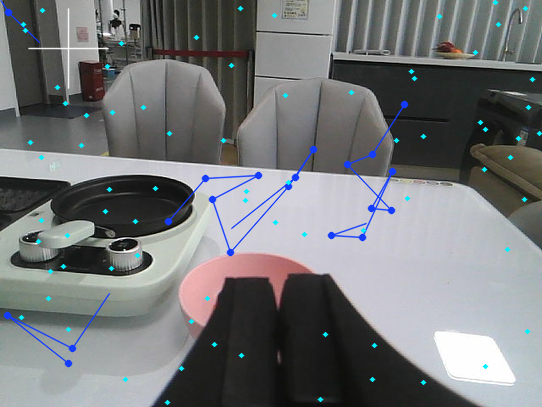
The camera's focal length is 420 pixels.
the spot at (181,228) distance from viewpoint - 0.48 m
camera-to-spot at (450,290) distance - 0.50 m
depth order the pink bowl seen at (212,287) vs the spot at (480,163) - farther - The spot at (480,163)
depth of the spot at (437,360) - 0.39 m
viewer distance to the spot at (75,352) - 0.37 m
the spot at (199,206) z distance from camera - 0.54 m
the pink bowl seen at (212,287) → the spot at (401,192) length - 0.52 m
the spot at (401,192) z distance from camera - 0.81 m
